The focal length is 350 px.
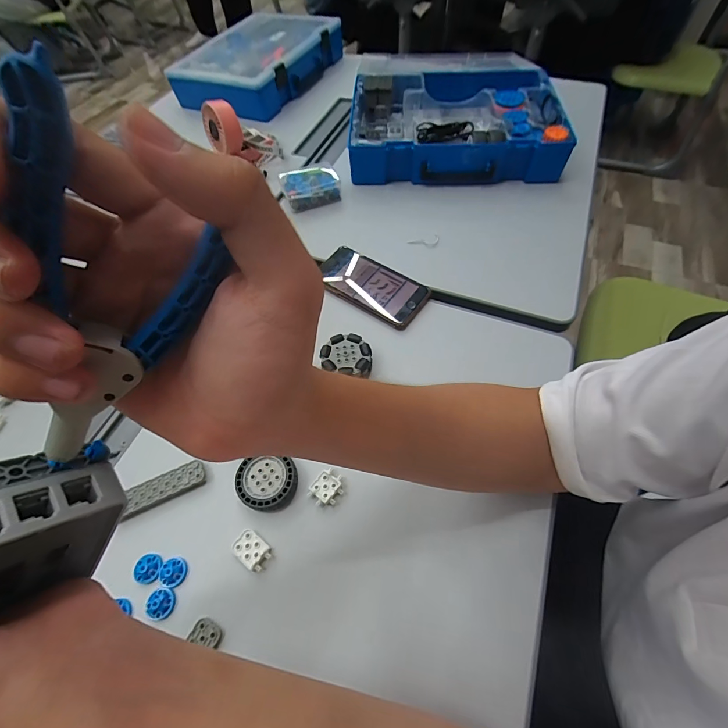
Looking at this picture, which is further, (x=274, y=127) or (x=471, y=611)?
(x=274, y=127)

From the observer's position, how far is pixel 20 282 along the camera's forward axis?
9.7 cm

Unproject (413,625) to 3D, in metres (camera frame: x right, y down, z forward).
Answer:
(0.044, 0.230, 0.312)

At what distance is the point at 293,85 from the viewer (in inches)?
30.93

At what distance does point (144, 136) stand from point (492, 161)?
61.3cm

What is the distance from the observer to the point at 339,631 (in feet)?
1.008

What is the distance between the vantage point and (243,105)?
2.531ft

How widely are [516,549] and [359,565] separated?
5.86 inches

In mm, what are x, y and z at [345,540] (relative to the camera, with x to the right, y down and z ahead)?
(-18, 172, 347)

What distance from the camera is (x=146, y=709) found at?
141 millimetres

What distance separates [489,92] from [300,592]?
2.688 ft

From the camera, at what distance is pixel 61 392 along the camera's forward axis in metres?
0.116

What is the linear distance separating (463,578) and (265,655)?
18.4 centimetres

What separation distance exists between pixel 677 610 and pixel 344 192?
0.642 metres

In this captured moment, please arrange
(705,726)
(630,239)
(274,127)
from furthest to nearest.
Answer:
1. (630,239)
2. (274,127)
3. (705,726)

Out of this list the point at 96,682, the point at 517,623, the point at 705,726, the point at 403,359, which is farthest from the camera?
the point at 403,359

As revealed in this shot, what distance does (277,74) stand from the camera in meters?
0.744

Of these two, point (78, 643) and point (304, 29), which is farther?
point (304, 29)

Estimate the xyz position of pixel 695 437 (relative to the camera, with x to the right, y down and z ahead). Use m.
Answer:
(0.201, 0.045, 0.215)

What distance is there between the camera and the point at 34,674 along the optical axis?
124mm

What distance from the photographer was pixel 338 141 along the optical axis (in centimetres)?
72.8

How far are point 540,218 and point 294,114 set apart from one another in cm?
59.0

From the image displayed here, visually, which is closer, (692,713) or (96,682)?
(96,682)
